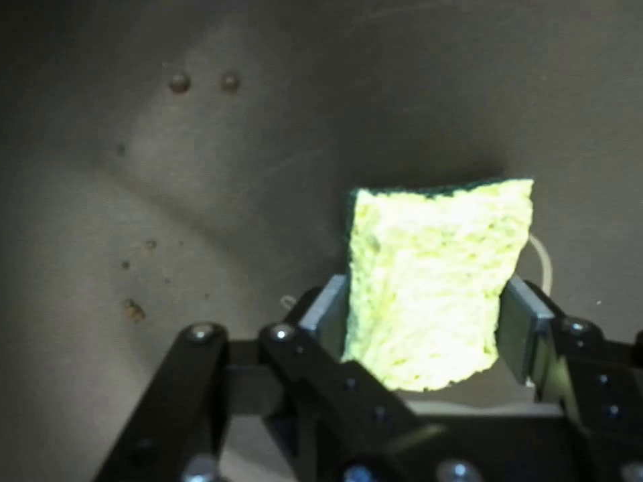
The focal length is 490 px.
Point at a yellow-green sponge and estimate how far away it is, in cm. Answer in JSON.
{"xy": [437, 281], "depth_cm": 14.2}
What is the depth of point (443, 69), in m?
0.133
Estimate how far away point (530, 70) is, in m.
0.134
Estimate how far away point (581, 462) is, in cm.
8.0
